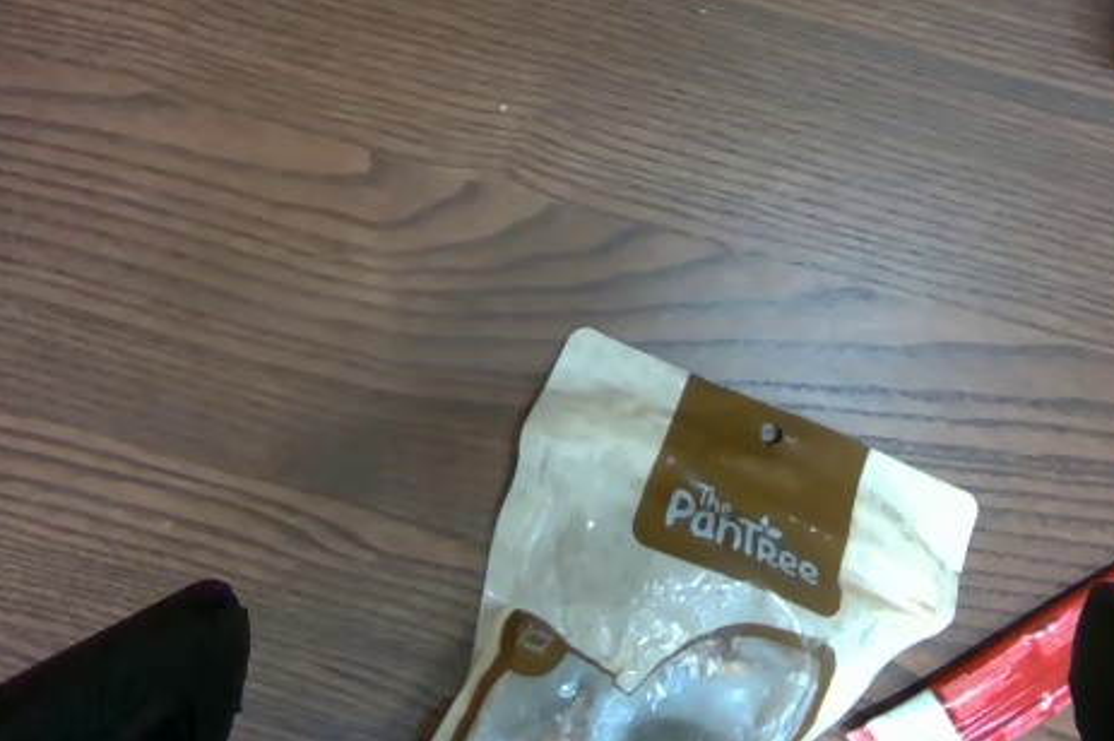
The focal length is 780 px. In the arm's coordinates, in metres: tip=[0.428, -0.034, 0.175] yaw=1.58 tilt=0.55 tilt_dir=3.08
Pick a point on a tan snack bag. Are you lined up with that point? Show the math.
Tan snack bag: at (696, 566)
Spot straight below the gripper: (624, 500)
Gap right in the picture ≈ 0.023 m
Gap up in the picture ≈ -0.020 m
Picture right, in the arm's axes = (cos(yaw), sin(yaw)) = (cos(1.58), sin(1.58)) = (-0.009, 1.000)
Picture up, in the arm's axes = (-sin(yaw), cos(yaw)) = (-1.000, -0.009)
Move = gap right × picture right + gap up × picture up = 0.023 × (-0.009, 1.000) + (-0.020) × (-1.000, -0.009) = (0.020, 0.023) m
New position = tip + move = (0.428, -0.034) + (0.020, 0.023) = (0.448, -0.011) m
Length of the move = √(0.020² + 0.023²) = 0.030 m
Lined up (within 0.02 m)? 0.030 ≥ 0.02, so no
